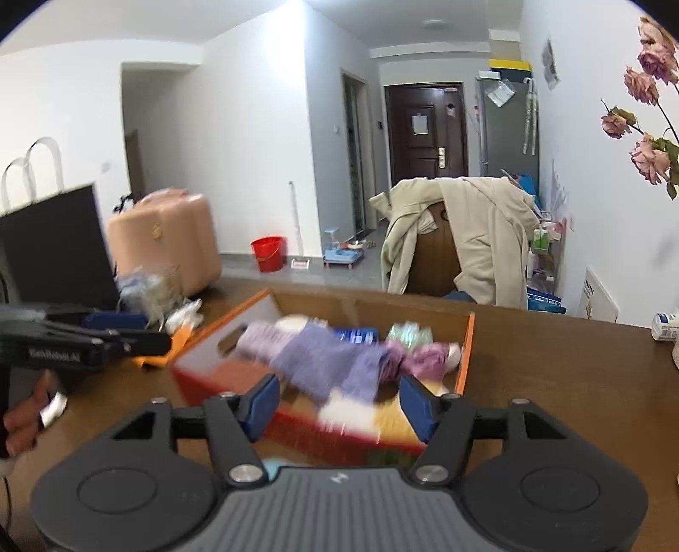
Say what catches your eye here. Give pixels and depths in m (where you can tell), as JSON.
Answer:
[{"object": "purple knitted cloth", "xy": [331, 365], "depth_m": 0.370}, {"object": "green-white roll", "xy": [410, 332], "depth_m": 0.397}, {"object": "black bag", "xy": [55, 246]}]

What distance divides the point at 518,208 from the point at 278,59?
2.668 meters

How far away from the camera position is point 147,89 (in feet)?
9.430

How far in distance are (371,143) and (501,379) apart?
162.46 inches

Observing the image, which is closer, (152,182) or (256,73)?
(256,73)

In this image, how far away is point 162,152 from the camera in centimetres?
326.2

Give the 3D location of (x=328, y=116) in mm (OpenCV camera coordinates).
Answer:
(-128, -1884, 2728)

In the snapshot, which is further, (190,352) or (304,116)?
(304,116)

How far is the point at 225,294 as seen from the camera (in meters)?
0.707

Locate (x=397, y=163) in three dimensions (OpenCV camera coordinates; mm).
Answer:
(837, -2140, 4346)

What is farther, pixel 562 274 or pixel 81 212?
pixel 562 274

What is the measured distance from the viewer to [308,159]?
2.619 m

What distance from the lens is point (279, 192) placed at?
9.487 feet

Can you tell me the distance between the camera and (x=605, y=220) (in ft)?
2.872

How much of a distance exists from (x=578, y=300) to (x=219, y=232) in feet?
11.461

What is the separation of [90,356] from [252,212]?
10.586 feet

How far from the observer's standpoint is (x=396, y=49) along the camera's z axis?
325.6cm

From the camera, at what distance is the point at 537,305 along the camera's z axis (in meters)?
1.496
